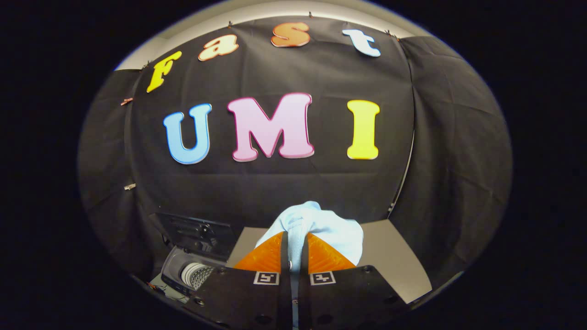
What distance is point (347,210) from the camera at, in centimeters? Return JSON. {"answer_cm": 66.6}
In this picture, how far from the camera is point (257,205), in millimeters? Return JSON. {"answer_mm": 636}
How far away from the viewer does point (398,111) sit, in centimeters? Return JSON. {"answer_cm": 53.5}
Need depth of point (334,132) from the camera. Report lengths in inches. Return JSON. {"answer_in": 22.2}
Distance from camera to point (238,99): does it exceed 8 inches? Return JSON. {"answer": true}
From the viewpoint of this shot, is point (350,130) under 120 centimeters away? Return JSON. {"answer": true}
